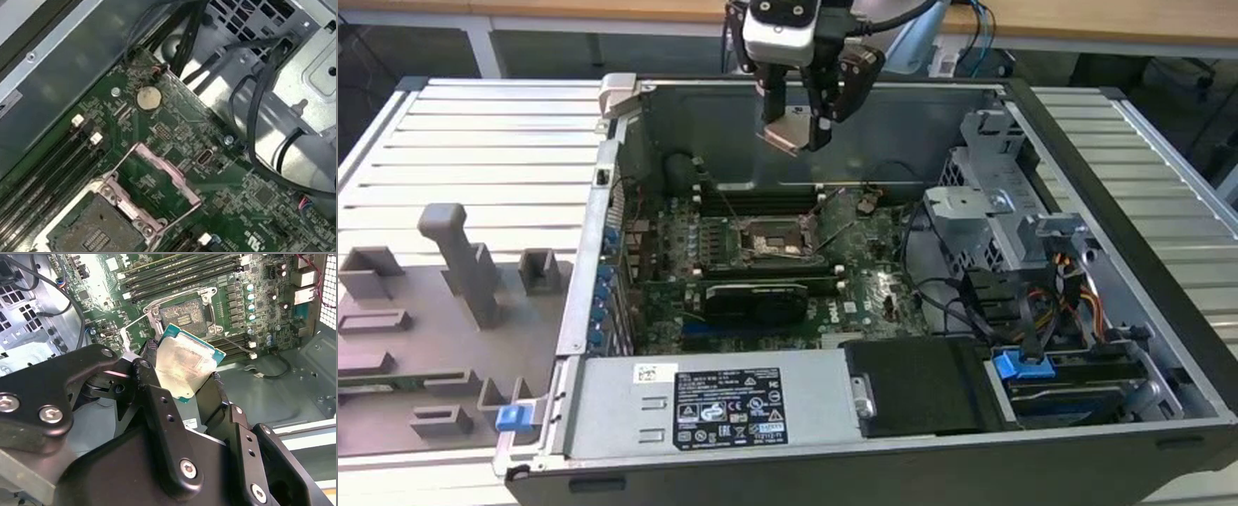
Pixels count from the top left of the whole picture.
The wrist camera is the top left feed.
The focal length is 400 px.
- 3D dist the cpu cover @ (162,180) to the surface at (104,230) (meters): 0.06
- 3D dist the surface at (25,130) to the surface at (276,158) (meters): 0.21
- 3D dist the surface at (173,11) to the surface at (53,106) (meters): 0.15
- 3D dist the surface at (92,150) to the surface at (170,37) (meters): 0.12
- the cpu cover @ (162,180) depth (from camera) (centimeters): 32
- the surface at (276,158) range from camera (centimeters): 35
